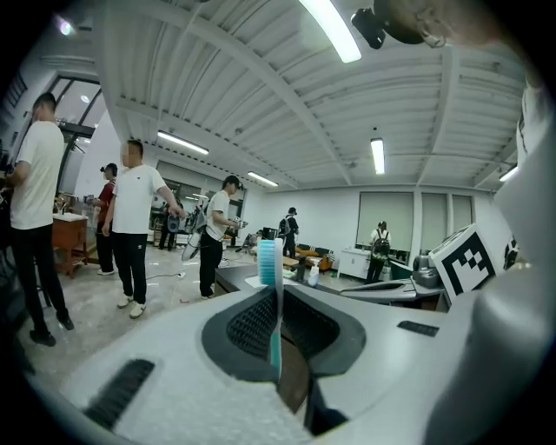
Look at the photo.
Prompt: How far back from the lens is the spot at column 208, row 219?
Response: From the lens, the spot at column 208, row 219 is about 145 cm away.

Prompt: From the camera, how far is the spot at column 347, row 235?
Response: The spot at column 347, row 235 sits 365 cm from the camera.

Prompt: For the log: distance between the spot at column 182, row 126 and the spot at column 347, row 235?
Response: The distance separating the spot at column 182, row 126 and the spot at column 347, row 235 is roughly 490 cm.

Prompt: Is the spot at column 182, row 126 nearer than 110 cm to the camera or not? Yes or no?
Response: no

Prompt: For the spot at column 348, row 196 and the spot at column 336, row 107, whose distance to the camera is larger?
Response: When the spot at column 348, row 196 and the spot at column 336, row 107 are compared by camera distance, the farther is the spot at column 348, row 196.

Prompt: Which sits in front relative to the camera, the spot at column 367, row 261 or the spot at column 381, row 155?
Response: Between the spot at column 367, row 261 and the spot at column 381, row 155, the lens is nearest to the spot at column 381, row 155.

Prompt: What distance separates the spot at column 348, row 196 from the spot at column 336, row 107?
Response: The straight-line distance between the spot at column 348, row 196 and the spot at column 336, row 107 is 287 cm.

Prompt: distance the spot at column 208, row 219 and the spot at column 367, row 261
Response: As the crow flies, the spot at column 208, row 219 to the spot at column 367, row 261 is 341 cm.

